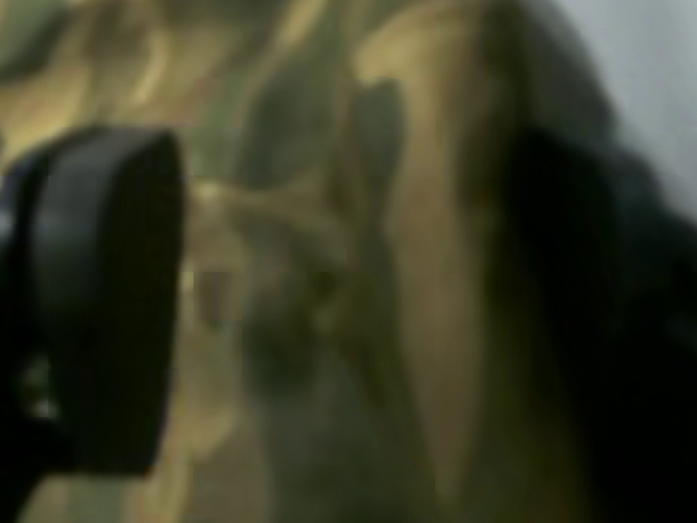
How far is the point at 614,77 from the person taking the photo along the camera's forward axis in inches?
4.41

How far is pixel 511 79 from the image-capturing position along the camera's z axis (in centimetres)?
10.8

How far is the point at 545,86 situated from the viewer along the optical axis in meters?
0.110

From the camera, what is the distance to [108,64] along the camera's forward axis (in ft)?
0.459

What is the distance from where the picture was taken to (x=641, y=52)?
11.1 cm

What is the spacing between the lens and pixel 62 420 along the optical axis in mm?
87
